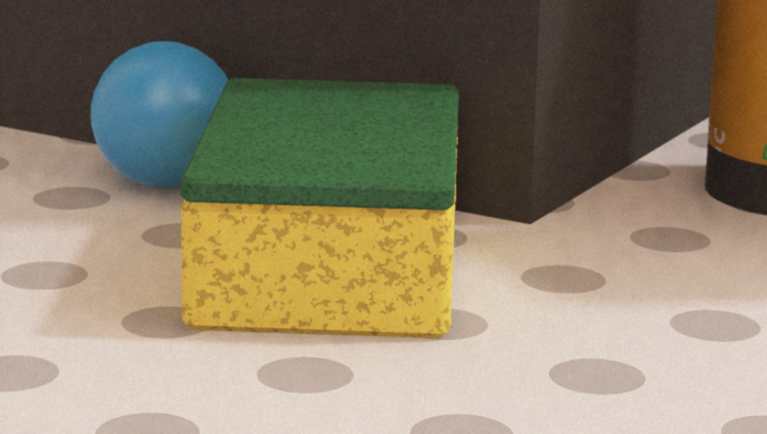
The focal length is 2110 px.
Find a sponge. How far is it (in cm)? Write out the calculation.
Location: (322, 210)
Edge pixels: (183, 203), (454, 211)
Size in pixels = sqrt((454 - 183)^2 + (211 - 203)^2) = 271 px
Actual size: about 6.5 cm
Distance from the camera = focal length * actual size / size in pixels = 2110 * 6.5 / 271 = 50.6 cm
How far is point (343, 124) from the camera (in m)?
0.549
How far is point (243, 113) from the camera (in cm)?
55.7
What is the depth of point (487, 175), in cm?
60.0
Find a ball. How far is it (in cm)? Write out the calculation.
Location: (155, 110)
Edge pixels: (121, 173), (180, 43)
Size in pixels = sqrt((180 - 121)^2 + (173 - 43)^2) = 143 px
Actual size: about 4.1 cm
Distance from the camera = focal length * actual size / size in pixels = 2110 * 4.1 / 143 = 60.5 cm
